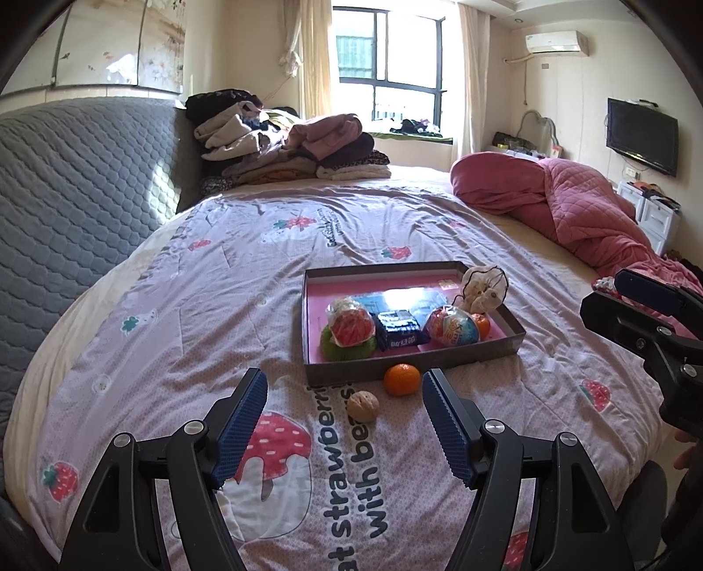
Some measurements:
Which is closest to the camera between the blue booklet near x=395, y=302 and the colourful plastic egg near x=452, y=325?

The colourful plastic egg

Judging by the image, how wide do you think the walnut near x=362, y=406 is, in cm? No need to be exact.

About 3 centimetres

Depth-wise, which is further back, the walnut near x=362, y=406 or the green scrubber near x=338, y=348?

The green scrubber

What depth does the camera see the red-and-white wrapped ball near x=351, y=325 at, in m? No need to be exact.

About 0.31 metres

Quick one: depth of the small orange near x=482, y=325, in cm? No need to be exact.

About 34 centimetres

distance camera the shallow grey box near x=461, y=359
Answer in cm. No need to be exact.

About 31 centimetres

